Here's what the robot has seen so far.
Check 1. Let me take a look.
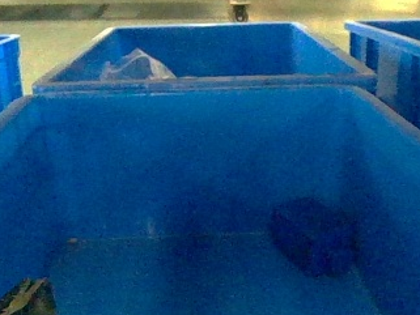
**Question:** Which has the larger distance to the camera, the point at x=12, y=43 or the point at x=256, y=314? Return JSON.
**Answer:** {"answer": "point at x=12, y=43"}

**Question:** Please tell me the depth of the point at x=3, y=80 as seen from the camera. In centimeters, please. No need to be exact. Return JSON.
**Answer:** {"answer_cm": 90}

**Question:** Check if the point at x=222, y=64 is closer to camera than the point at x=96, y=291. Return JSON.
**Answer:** {"answer": false}

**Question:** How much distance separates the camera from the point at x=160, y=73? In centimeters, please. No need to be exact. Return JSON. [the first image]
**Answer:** {"answer_cm": 75}

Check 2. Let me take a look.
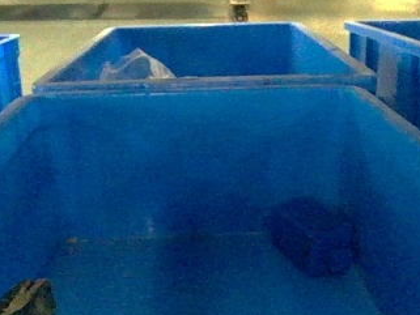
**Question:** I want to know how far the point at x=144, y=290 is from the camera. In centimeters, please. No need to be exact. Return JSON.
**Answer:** {"answer_cm": 47}

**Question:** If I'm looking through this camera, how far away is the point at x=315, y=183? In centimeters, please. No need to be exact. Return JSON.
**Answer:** {"answer_cm": 53}

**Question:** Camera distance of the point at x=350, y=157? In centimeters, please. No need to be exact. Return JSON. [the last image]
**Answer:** {"answer_cm": 49}

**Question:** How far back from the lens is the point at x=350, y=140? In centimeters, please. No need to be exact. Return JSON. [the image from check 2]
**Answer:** {"answer_cm": 49}

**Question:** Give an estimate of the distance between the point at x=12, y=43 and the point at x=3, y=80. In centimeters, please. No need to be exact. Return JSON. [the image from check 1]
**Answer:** {"answer_cm": 8}

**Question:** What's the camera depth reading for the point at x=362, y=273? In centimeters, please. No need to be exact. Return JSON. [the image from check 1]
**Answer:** {"answer_cm": 47}

